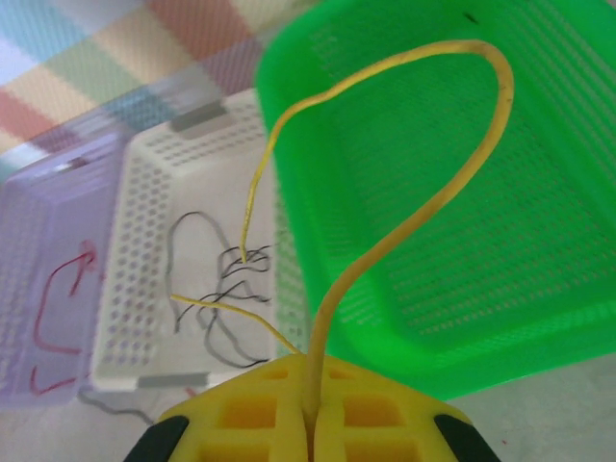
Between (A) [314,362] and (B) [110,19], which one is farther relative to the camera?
(B) [110,19]

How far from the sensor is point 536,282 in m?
0.300

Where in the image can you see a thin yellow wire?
(493, 139)

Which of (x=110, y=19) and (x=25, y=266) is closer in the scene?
(x=110, y=19)

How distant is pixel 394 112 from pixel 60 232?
551 millimetres

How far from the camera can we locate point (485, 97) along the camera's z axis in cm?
37.1

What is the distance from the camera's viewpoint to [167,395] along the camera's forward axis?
42.1 centimetres

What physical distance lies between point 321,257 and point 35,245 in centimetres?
54.1

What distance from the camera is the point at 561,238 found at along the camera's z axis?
0.993 feet

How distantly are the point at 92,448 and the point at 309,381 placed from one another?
1.624 ft

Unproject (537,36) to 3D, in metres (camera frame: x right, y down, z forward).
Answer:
(0.206, -0.172, 0.329)

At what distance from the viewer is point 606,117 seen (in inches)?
11.04

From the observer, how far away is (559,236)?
0.304 m

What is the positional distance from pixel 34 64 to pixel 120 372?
1.304 ft

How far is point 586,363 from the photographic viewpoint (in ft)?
0.901

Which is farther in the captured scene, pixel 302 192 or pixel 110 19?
pixel 110 19

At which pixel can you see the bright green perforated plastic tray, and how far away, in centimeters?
(500, 289), 30.9 centimeters

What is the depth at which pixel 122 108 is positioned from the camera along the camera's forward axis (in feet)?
1.806

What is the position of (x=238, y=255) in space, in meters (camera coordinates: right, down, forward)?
(-0.075, 0.027, 0.438)
